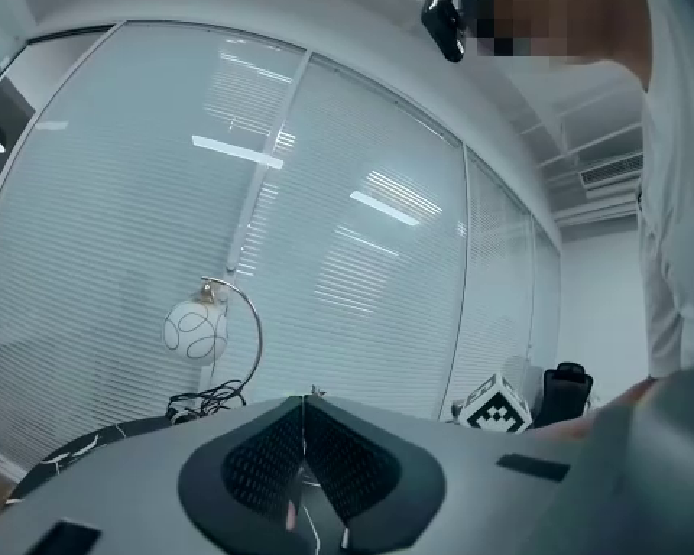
> distance camera point (151, 346)
(1) 47.3 centimeters
(2) 95.1 centimeters
(3) 23.5 centimeters
(4) 11.7 centimeters
1
> Is point (496, 250) less than 220 centimeters away from where the picture was taken?
(1) No
(2) Yes
2
> Compute the depth difference, point (286, 305) minus point (493, 403).
(1) 31.6 centimeters
(2) 47.3 centimeters
2
> How far off is point (493, 403) from point (317, 218)?
(1) 121.1 centimeters
(2) 71.7 centimeters
2
